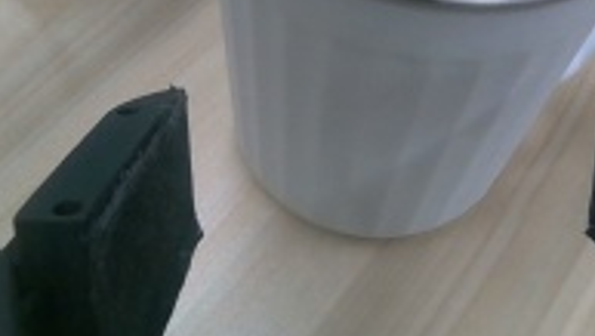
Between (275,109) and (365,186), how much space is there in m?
0.029

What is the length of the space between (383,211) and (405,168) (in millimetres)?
24

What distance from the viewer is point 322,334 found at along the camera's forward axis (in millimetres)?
176

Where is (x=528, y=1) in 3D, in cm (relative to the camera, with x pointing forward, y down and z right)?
(9.9, -2.5, 3.5)

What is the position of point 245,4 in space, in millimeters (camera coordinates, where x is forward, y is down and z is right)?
(125, -31, -10)

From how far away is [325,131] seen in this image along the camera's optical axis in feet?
0.465

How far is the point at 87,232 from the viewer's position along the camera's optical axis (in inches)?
2.79

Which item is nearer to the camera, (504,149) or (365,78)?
(365,78)

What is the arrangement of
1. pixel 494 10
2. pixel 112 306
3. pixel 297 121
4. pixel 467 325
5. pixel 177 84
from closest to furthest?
pixel 112 306 < pixel 494 10 < pixel 297 121 < pixel 467 325 < pixel 177 84

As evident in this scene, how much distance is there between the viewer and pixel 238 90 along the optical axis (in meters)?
0.160

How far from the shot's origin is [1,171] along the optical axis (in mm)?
193

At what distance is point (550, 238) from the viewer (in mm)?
191

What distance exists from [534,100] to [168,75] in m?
0.119

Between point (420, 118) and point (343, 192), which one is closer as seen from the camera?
point (420, 118)

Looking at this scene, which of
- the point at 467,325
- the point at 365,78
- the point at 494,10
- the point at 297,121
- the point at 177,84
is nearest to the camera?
the point at 494,10

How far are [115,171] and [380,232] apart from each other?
0.111 m

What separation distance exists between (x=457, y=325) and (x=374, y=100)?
80 millimetres

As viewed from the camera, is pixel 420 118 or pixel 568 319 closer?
pixel 420 118

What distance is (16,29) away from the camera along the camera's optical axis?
0.217 meters

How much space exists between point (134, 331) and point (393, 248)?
114mm

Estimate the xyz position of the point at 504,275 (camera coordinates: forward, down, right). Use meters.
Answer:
(0.185, 0.029, 0.057)

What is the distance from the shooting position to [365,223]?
0.575 ft

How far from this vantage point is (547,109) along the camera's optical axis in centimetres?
21.2
